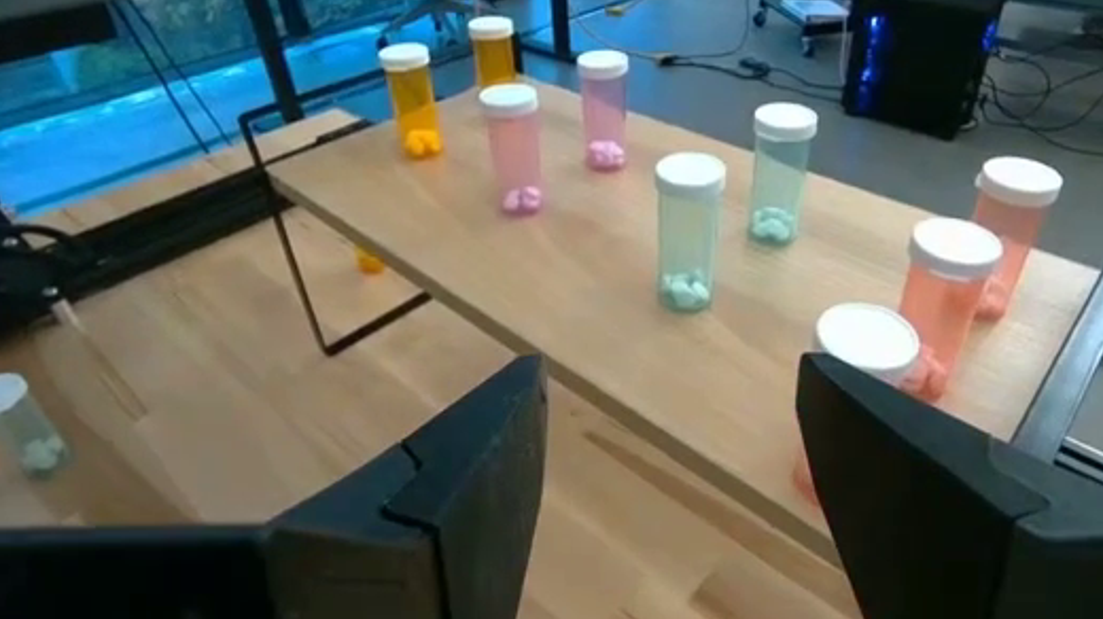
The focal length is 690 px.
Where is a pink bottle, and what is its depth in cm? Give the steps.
Location: (508, 100)
Edges: (506, 85), (530, 212)
Apparent span = √((530 − 506)² + (212 − 85)²) = 129 px
Physical span ≈ 6.5 cm
Distance from the camera = focal length × physical span / apparent span = 690 × 6.5 / 129 = 34.8 cm
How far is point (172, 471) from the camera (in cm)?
40.9
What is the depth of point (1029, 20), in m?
2.894
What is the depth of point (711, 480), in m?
0.231
